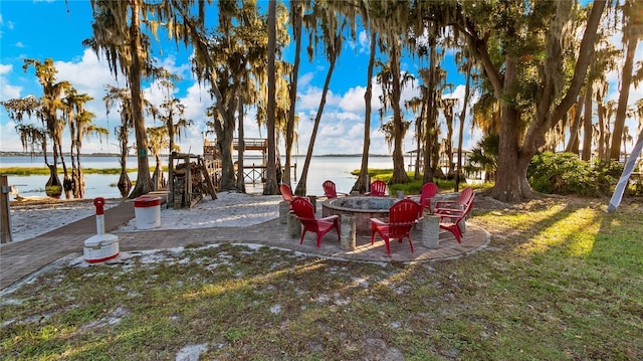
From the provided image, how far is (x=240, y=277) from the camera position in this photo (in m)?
3.60

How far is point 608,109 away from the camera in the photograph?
24.3 metres

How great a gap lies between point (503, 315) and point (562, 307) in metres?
0.73

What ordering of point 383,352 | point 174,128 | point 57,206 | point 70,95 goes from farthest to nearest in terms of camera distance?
point 174,128 > point 70,95 > point 57,206 > point 383,352

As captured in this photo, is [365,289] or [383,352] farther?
[365,289]

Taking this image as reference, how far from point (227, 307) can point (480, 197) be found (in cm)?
1014

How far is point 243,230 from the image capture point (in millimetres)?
6094

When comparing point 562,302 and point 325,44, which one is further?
point 325,44

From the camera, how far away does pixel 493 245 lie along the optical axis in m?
4.98

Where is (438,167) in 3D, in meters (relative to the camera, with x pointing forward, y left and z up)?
(22.28, -9.38, 1.05)

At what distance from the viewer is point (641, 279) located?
142 inches

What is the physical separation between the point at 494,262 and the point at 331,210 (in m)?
3.03

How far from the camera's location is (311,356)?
2.14 meters

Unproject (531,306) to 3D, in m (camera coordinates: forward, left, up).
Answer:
(2.93, -2.21, -1.32)

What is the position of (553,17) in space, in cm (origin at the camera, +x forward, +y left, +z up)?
(721, -601, 422)

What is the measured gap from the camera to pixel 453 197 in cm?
1042

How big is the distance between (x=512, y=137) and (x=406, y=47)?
4.80 m

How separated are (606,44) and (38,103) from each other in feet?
94.0

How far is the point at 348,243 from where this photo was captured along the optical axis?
181 inches

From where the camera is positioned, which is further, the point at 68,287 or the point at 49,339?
the point at 68,287

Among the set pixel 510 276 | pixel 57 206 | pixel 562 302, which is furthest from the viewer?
pixel 57 206

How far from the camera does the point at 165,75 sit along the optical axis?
59.7 feet

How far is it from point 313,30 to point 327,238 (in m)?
11.5
